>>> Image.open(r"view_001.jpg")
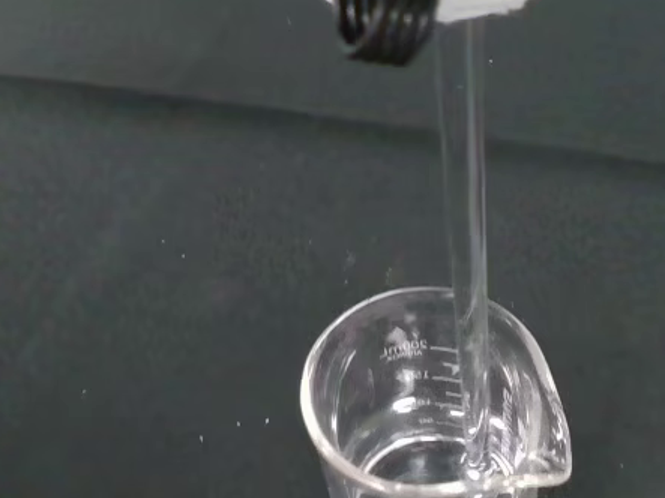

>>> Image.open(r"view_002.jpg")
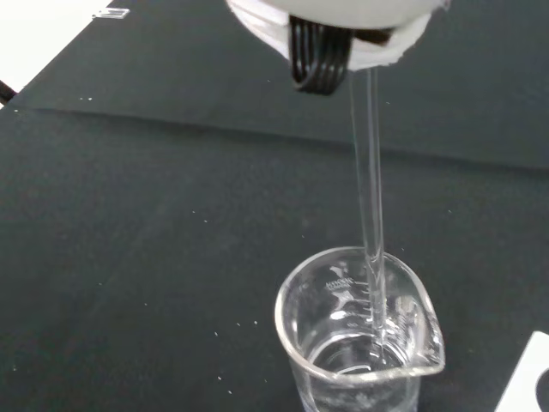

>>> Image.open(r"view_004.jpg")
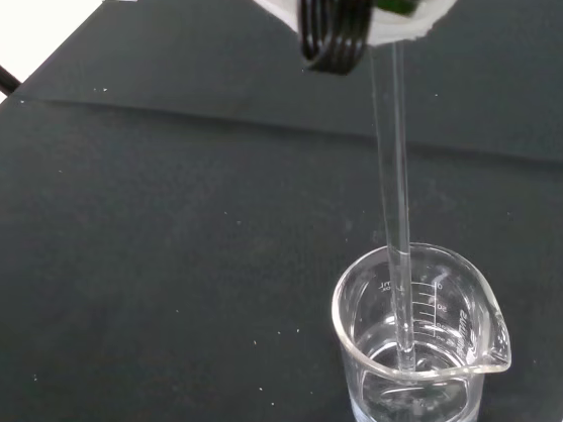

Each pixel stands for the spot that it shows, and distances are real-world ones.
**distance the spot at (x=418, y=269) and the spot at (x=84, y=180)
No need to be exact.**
30 cm

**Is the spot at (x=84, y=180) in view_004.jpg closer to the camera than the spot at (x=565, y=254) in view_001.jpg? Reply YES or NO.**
NO

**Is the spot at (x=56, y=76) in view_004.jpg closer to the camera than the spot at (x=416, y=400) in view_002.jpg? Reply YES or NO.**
NO

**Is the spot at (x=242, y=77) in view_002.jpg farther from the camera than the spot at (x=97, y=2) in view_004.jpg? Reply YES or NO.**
NO

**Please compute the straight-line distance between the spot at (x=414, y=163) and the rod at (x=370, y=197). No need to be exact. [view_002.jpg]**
5 cm

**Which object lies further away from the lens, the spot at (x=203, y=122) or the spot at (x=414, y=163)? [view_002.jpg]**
the spot at (x=203, y=122)

